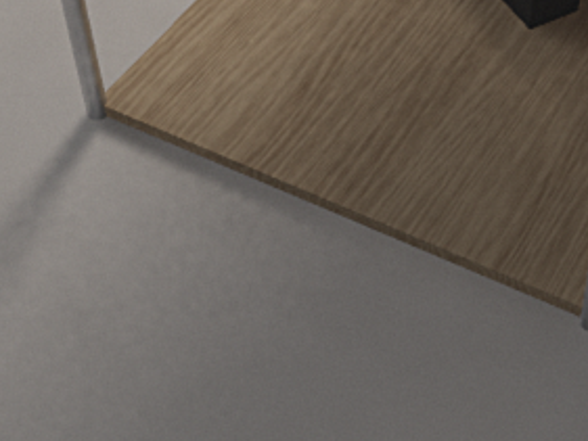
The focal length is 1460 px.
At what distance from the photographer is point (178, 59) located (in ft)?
2.196

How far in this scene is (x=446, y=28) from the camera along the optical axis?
674 mm

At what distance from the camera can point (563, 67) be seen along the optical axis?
653 mm

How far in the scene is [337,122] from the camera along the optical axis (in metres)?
0.639

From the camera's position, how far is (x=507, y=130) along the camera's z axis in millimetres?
630

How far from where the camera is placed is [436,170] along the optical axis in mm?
617
